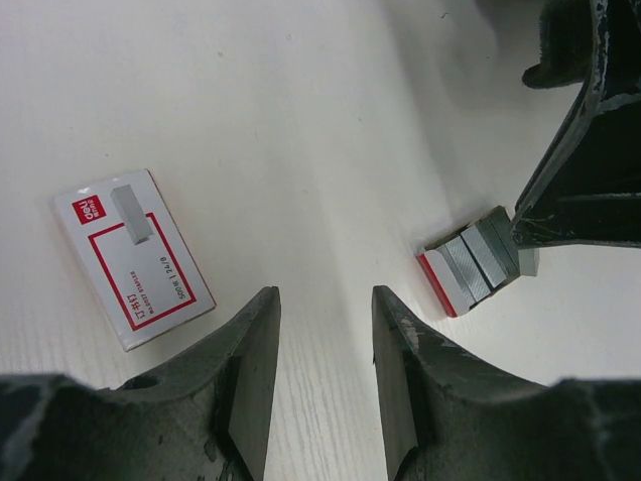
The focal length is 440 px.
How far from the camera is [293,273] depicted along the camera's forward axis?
0.21m

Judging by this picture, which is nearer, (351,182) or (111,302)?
(111,302)

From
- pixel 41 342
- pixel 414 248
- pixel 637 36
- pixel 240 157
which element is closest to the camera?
pixel 637 36

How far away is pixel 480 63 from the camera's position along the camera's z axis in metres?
0.30

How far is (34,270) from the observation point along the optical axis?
0.18 m

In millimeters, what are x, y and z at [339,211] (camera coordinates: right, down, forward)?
(10, -15, 230)

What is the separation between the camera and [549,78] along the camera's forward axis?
0.778 feet

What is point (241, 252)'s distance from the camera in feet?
0.68

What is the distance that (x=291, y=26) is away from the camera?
9.97 inches

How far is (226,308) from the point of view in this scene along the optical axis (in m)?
0.20

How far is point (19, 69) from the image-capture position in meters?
0.20

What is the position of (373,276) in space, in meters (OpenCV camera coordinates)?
(0.028, 0.019, 0.226)

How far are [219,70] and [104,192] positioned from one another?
0.299 feet

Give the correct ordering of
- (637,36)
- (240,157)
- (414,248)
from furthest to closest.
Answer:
(414,248) → (240,157) → (637,36)

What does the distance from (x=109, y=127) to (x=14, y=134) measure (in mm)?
37

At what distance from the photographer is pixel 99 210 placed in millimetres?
180

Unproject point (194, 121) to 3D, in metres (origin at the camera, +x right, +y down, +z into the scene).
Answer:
(-0.062, -0.059, 0.216)

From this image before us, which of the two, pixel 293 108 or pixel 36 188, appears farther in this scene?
pixel 293 108

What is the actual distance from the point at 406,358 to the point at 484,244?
0.18m

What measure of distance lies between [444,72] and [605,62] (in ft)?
0.57

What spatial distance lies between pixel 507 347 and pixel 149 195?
204mm

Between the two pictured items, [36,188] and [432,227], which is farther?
[432,227]

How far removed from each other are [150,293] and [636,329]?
301mm
